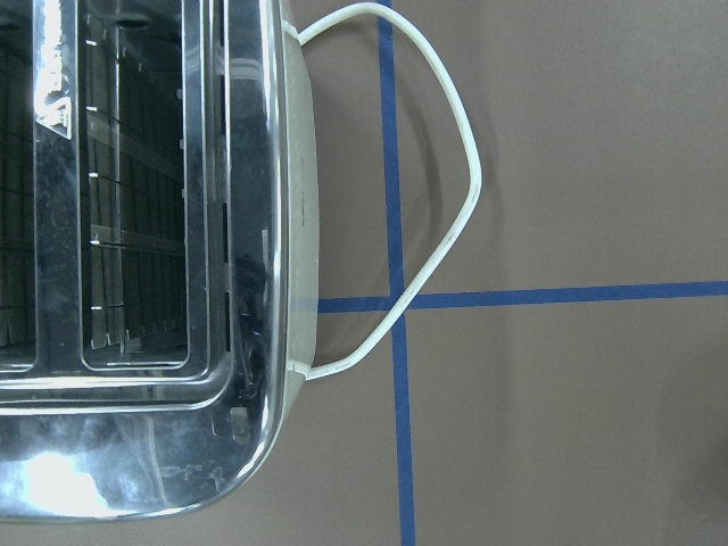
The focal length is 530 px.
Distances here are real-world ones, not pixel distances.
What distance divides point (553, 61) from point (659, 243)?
0.148 metres

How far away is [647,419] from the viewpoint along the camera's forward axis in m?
0.369

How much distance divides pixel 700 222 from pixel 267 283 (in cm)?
32.9

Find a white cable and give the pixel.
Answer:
(461, 220)

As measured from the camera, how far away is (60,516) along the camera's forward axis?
0.186 metres

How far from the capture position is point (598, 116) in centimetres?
37.0

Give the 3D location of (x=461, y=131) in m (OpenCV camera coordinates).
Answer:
(0.065, -0.096, 0.353)

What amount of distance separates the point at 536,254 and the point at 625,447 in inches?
5.86

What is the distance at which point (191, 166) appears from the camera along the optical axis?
185 millimetres

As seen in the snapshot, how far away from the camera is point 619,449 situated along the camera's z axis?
0.368 meters

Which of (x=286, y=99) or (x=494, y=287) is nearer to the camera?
(x=286, y=99)

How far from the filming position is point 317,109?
0.368m

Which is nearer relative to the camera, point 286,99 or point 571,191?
point 286,99

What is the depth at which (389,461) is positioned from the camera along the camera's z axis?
368mm

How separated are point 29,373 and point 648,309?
0.367 meters

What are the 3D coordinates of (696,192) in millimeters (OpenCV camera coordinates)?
(234, -58, 370)

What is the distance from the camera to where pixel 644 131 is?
1.214 feet
